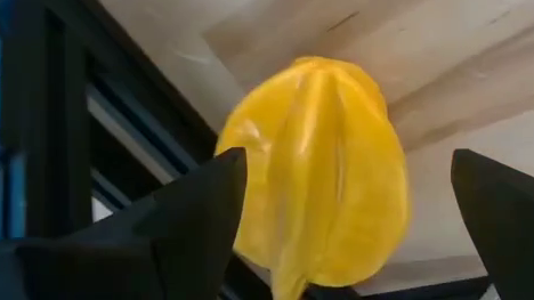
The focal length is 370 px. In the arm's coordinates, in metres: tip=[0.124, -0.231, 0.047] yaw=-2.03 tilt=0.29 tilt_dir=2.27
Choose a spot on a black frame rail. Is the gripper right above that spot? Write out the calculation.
Black frame rail: pixel (74, 153)
Where the gripper would land: (354, 111)
Gap right in the picture ≈ -0.100 m
Gap up in the picture ≈ -0.013 m
Picture right, in the arm's axes = (cos(yaw), sin(yaw)) = (cos(-2.03), sin(-2.03)) = (-0.443, -0.896)
Picture up, in the arm's axes = (-sin(yaw), cos(yaw)) = (0.896, -0.443)
Move = gap right · picture right + gap up · picture up = -0.100 · (-0.443, -0.896) + (-0.013) · (0.896, -0.443) = (0.033, 0.095) m
New position = tip + move = (0.124, -0.231) + (0.033, 0.095) = (0.157, -0.136) m
Distance to move = √(0.033² + 0.095²) = 0.101 m
Lined up (within 0.02 m)? 0.101 ≥ 0.02, so no
